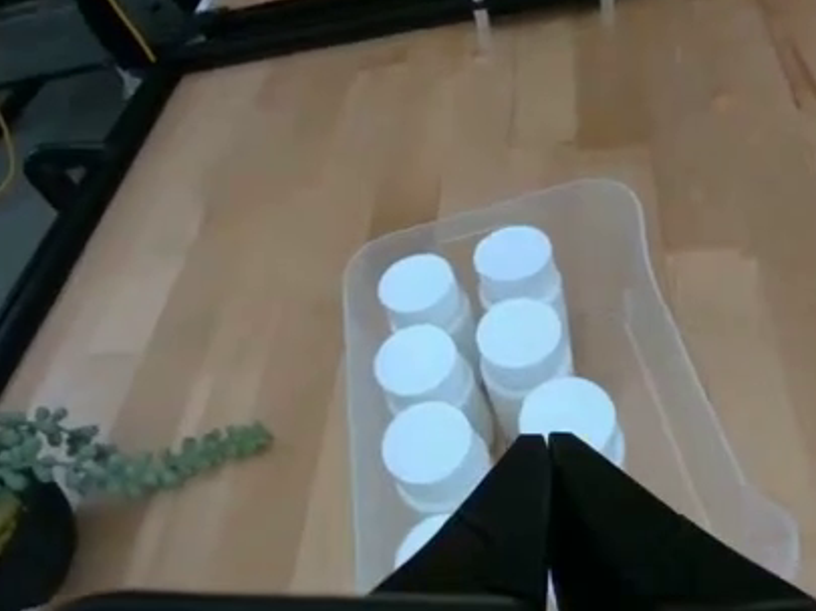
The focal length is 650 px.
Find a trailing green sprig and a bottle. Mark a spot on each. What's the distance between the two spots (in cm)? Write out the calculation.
Trailing green sprig: at (31, 446), depth ≈ 30.9 cm
Bottle: at (524, 347), depth ≈ 26.5 cm
Offset in the image plane ≈ 23.6 cm
Depth offset = 30.9 - 26.5 = 4.4 cm
Straight-line distance = sqrt(offset in the image plane^2 + depth offset^2) = sqrt(23.6^2 + 4.4^2) = 24.0 cm
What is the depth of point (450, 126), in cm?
49.5
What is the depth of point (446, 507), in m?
0.250
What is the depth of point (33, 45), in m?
2.935
